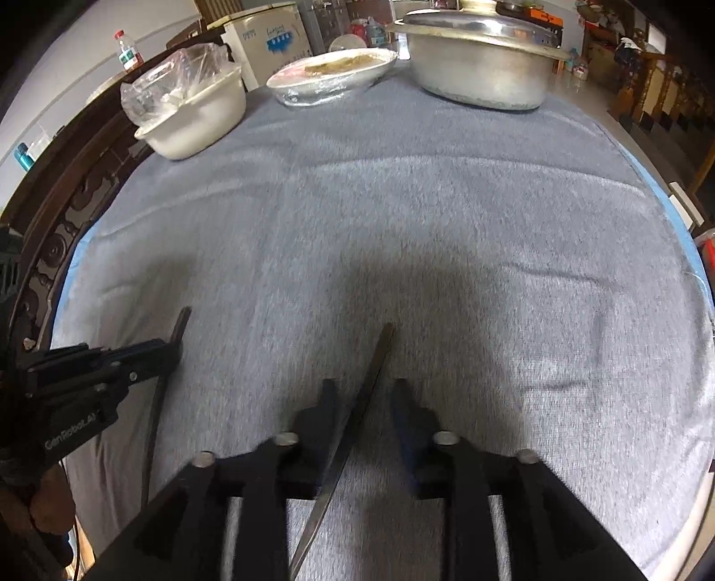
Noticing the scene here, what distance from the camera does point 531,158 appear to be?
0.176 m

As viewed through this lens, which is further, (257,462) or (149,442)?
(149,442)

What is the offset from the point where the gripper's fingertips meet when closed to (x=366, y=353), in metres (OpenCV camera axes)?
(0.001, -0.018, 0.006)

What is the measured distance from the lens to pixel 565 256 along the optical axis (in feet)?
0.452

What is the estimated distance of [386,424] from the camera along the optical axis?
0.120 meters

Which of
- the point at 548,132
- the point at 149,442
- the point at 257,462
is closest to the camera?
the point at 257,462

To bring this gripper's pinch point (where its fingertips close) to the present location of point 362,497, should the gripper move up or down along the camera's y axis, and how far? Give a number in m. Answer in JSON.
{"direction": "down", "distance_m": 0.048}

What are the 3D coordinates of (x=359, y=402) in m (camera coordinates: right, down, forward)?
(-0.002, 0.041, 0.127)

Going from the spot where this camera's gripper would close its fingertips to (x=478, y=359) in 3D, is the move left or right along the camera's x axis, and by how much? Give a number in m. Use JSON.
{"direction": "right", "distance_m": 0.056}

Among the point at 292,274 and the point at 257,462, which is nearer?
the point at 257,462

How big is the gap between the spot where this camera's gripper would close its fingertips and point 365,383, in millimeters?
4

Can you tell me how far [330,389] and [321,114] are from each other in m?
0.298

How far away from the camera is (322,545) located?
3.91 inches

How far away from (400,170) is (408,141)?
4.6 centimetres

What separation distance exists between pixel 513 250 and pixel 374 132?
0.168m

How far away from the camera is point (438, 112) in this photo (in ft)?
0.720

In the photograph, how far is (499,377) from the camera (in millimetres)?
119

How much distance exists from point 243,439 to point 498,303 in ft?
0.508

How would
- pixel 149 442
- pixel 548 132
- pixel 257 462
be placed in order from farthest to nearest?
pixel 548 132
pixel 149 442
pixel 257 462

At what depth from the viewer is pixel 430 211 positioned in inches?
6.50

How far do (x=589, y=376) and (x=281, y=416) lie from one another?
166 millimetres

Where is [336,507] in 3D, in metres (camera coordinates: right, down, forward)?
(-0.012, 0.091, 0.107)

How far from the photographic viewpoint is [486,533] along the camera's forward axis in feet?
0.137

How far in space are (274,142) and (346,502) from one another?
312mm

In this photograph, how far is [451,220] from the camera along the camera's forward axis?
0.523 ft

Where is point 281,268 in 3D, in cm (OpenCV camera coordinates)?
(-5.0, -2.9, 16.5)
